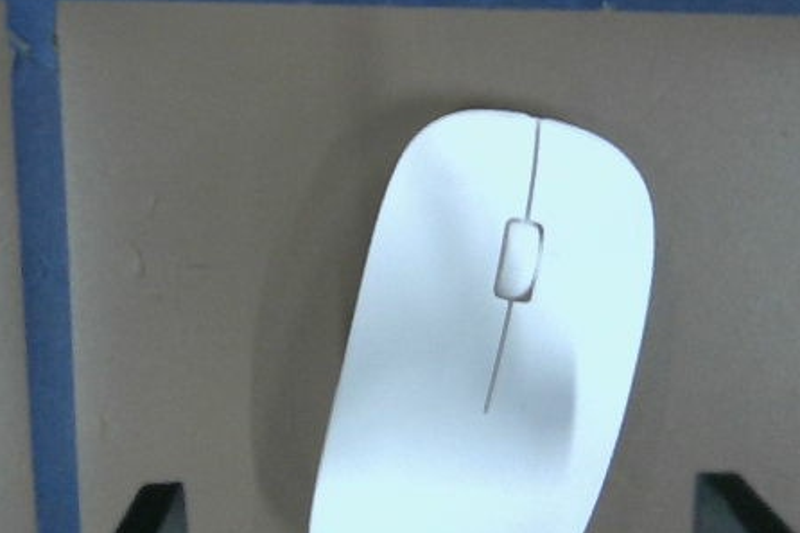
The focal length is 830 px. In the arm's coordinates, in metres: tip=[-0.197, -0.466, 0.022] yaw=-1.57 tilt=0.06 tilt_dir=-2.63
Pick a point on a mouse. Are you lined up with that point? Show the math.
Mouse: pixel (503, 304)
Spot straight below the gripper: (433, 485)
Gap right in the image ≈ 0.013 m
Gap up in the image ≈ 0.038 m
Image right, in the arm's axes = (cos(yaw), sin(yaw)) = (cos(-1.57), sin(-1.57)) = (0.001, -1.000)
Image up, in the arm's axes = (-sin(yaw), cos(yaw)) = (1.000, 0.001)
Move = gap right * image right + gap up * image up = 0.013 * (0.001, -1.000) + 0.038 * (1.000, 0.001) = (0.038, -0.013) m
Goal = tip + move = (-0.197, -0.466) + (0.038, -0.013) = (-0.159, -0.479) m
Length of the move = sqrt(0.038^2 + (-0.013)^2) = 0.040 m
Lined up (within 0.02 m)? 0.040 >= 0.02, so no
